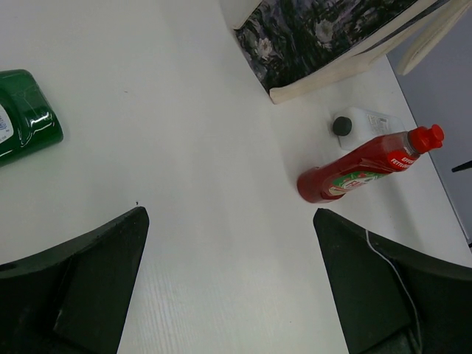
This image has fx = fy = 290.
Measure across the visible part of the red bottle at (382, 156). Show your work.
Physical size ≈ 20.6 cm
Endpoints: (299, 193), (442, 131)
Apparent size = √((442 - 299)² + (193 - 131)²) = 156 px
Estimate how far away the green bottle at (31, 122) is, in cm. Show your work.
Physical size ≈ 7.9 cm
Endpoints: (31, 74), (31, 153)
Apparent size = 153 - 74 = 79 px
Depth = focal length × physical size / apparent size = 290 × 7.9 / 79 = 29.0 cm
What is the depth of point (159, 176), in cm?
36.5
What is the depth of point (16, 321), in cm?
6.0
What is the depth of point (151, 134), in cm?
37.9
